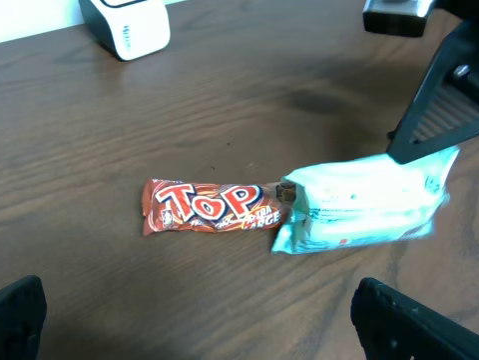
* **L/R offset from the fingertips to the white barcode scanner near (127,23):** 8.9 centimetres to the left
* **fingertip approach distance the white barcode scanner near (127,23):** 38.6 centimetres
